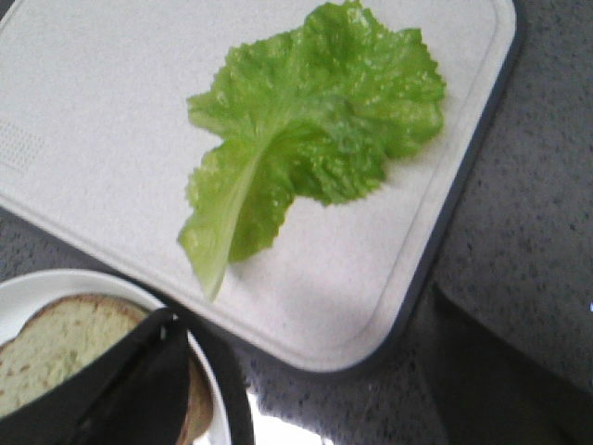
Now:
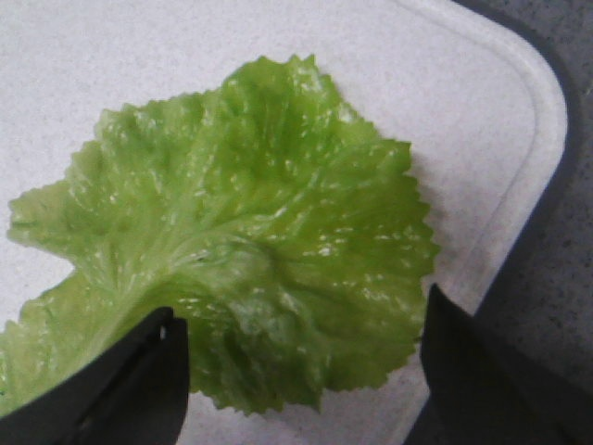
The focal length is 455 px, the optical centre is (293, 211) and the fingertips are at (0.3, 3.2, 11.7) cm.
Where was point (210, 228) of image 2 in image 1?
[306, 96]
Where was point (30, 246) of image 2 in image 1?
[198, 127]
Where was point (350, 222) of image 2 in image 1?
[389, 79]
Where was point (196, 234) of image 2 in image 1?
[298, 100]
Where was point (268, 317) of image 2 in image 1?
[348, 128]
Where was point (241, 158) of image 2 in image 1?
[320, 59]
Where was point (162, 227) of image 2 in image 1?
[276, 102]
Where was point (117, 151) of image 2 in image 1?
[240, 70]
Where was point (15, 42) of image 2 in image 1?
[164, 20]
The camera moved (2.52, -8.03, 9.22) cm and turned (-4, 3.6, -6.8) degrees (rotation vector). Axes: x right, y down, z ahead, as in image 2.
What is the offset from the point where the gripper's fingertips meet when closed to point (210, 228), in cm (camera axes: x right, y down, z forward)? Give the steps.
Same point in image 1: (306, 96)
Lens distortion: small
Without the rotation = (306, 96) rotated by (4, -3.6, 6.8) degrees = (293, 62)
Disparity in y = 62 − 228 = -166 px
Pixels from centre = 62 − 211 = -149 px
Depth = (focal length × move down − pixels from centre × move ahead) / disparity = (455 × (-8.03) − (-149) × 9.22) / (-166) = (-3653.65 − (-1373.78)) / (-166) = -2279.87 / (-166) = 13.7 cm
Right of the camera = (x − centre x) × depth / focal length = (210 − 293) × 13.7 / 455 = -2.5 cm
Down from the camera = (y − centre y) × depth / focal length = (228 − 211) × 13.7 / 455 = 0.5 cm
Offset = (right, down, depth) − fingertips = (-2.5, 0.5, 13.7) − (0.3, 3.2, 11.7) = (-2.8, -2.7, 2.0) cm
Between the fingers? no
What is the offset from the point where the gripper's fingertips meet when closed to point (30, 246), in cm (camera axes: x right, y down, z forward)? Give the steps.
Same point in image 1: (198, 127)
Lens distortion: small
Without the rotation = (198, 127) rotated by (4, -3.6, 6.8) degrees = (179, 79)
Disparity in y = 79 − 246 = -167 px
Pixels from centre = 79 − 211 = -132 px
Depth = (focal length × move down − pixels from centre × move ahead) / disparity = (455 × (-8.03) − (-132) × 9.22) / (-167) = (-3653.65 − (-1217.04)) / (-167) = -2436.61 / (-167) = 14.6 cm
Right of the camera = (x − centre x) × depth / focal length = (30 − 293) × 14.6 / 455 = -8.4 cm
Down from the camera = (y − centre y) × depth / focal length = (246 − 211) × 14.6 / 455 = 1.1 cm
Offset = (right, down, depth) − fingertips = (-8.4, 1.1, 14.6) − (0.3, 3.2, 11.7) = (-8.7, -2.1, 2.9) cm
Between the fingers? no
